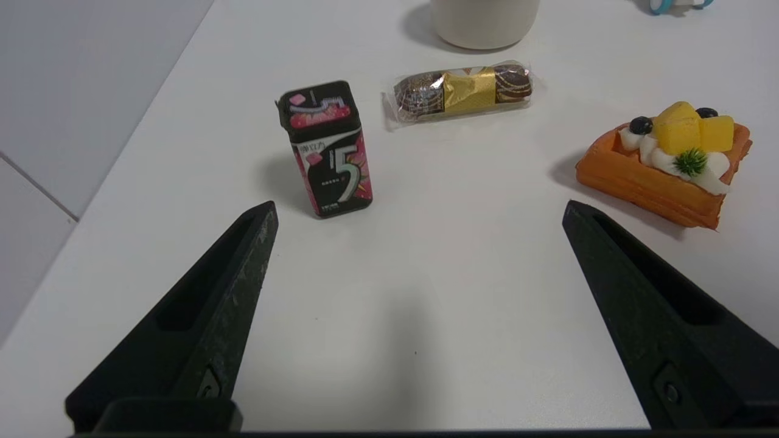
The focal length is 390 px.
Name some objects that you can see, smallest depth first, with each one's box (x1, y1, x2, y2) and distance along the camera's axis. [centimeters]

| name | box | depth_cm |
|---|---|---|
| black gum container | [276, 81, 372, 218] | 21.4 |
| fruit waffle toy | [576, 102, 752, 229] | 22.5 |
| wrapped chocolate snack | [389, 61, 533, 123] | 31.3 |

